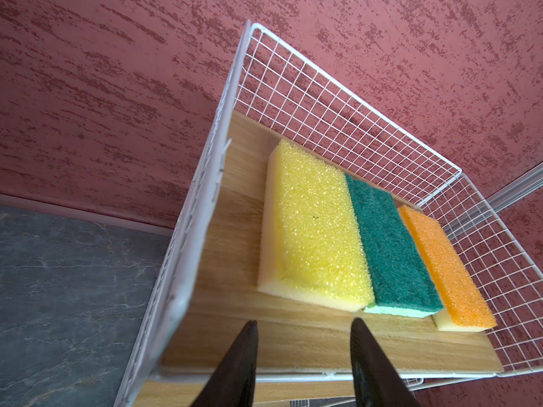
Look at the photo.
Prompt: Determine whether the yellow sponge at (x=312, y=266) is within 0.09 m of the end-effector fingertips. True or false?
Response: true

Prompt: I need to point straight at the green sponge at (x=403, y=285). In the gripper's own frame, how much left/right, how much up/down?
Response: 0.074 m right / 0.039 m down

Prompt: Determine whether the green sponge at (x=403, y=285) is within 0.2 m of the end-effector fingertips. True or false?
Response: true

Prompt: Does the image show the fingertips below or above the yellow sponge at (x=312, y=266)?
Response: below

